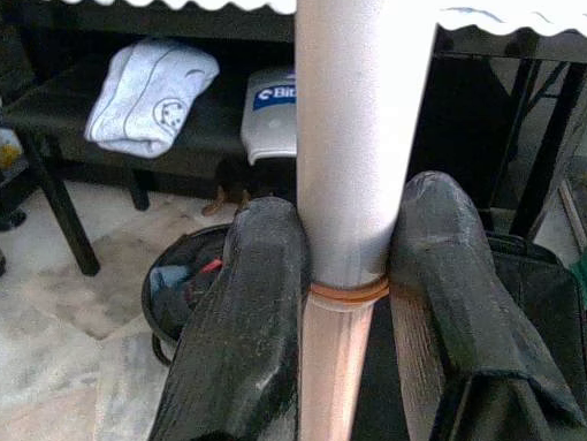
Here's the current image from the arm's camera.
Question: Give me the depth of the spot at column 350, row 96. Answer in cm.
Answer: 7.4 cm

Question: Pixel column 161, row 142 is how far from the camera (cm)?
Answer: 74.9 cm

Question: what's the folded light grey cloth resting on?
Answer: The folded cloth is on a dark shelf.

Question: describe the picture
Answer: Two dark gripper jaws sit either side of a pale upright pole with an orange-brown band, with a folded cloth on a dark shelf and a round black container on the floor behind.

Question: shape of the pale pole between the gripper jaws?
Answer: long, straight cylinder

Question: Could you figure out which of pixel column 534, row 43 and pixel column 494, row 284 is farther away?
Answer: pixel column 534, row 43

